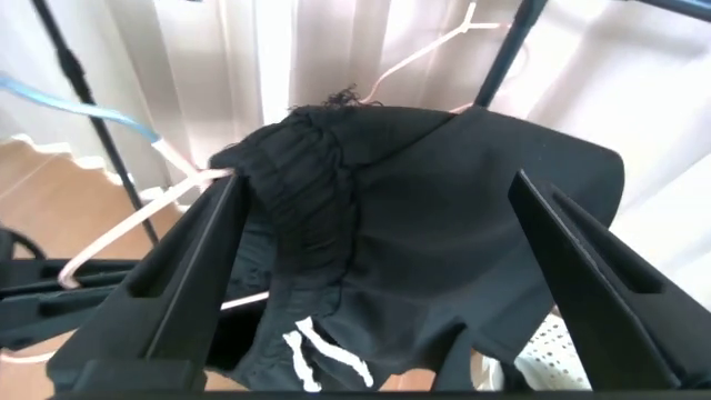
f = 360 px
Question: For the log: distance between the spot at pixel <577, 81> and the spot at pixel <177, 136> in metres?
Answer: 1.018 m

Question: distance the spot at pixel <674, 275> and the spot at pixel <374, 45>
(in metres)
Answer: It comes to 0.840 m.

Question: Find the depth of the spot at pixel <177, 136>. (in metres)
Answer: Roughly 1.059 m.

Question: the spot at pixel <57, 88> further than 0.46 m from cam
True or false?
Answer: True.

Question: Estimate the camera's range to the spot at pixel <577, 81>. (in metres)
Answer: It's 0.591 m away.

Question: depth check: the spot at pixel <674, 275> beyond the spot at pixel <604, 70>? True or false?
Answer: True.

